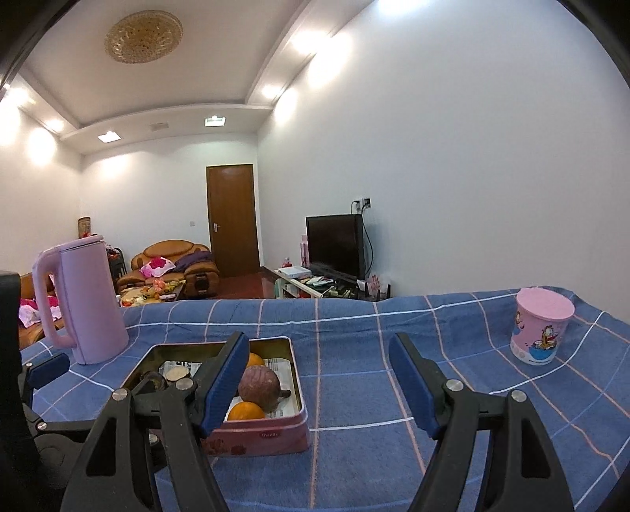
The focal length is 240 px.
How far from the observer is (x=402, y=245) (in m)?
1.43

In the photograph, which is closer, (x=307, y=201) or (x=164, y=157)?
(x=307, y=201)

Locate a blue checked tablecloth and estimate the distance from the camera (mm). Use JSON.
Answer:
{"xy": [354, 355], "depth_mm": 320}

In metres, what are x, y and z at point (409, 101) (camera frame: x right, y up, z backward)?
(0.552, 1.023, -1.116)

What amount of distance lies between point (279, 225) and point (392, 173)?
7.346 ft

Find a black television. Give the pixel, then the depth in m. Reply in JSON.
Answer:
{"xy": [335, 244], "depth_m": 1.827}

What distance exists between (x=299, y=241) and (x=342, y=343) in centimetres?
254.8

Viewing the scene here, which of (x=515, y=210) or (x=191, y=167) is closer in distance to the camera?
(x=515, y=210)

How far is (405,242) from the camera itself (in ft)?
4.59

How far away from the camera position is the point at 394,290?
5.031 ft

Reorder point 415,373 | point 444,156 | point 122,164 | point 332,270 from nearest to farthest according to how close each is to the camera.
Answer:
point 415,373
point 444,156
point 332,270
point 122,164

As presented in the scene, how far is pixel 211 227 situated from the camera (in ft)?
12.95

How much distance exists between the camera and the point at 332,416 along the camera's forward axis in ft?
0.71

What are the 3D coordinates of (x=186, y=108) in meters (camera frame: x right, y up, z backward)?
(-1.934, 2.405, -2.559)

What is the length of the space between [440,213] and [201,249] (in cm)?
349.7

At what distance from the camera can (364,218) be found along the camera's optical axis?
1.72m

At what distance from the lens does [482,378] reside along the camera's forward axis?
229mm

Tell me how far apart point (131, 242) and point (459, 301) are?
14.760 ft

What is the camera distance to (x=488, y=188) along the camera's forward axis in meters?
0.86

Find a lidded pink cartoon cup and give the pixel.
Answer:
[540, 325]
